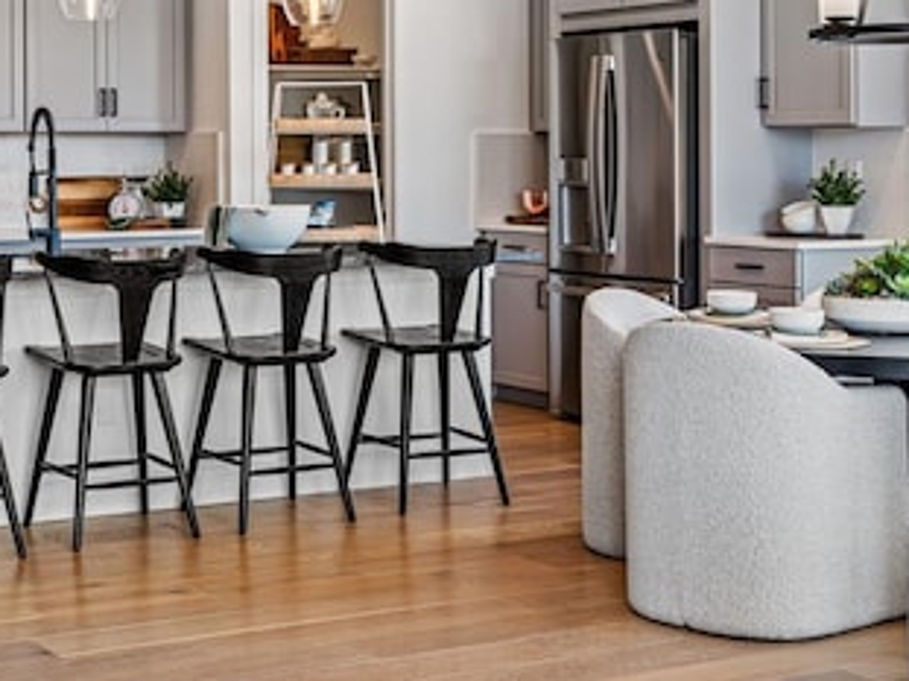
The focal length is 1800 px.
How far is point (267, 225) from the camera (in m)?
6.19
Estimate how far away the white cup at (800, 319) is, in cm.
477.7
